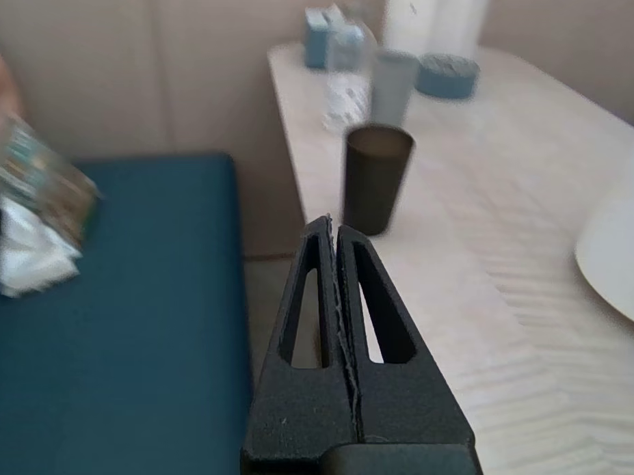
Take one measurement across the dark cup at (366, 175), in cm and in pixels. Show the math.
Actual size ≈ 6.3 cm
Endpoints: (344, 168), (399, 186)
Size in the image = √((399 − 344)² + (186 − 168)²) = 58 px
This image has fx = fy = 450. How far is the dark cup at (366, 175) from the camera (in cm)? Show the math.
Depth = focal length × actual size / size in the image = 450 × 6.3 / 58 = 48.9 cm
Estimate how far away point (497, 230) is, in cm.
55.8
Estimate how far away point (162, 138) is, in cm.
128.1
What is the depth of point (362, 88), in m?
0.71
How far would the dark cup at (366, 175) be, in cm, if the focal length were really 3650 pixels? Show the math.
Depth = focal length × actual size / size in the image = 3650 × 6.3 / 58 = 396.5 cm
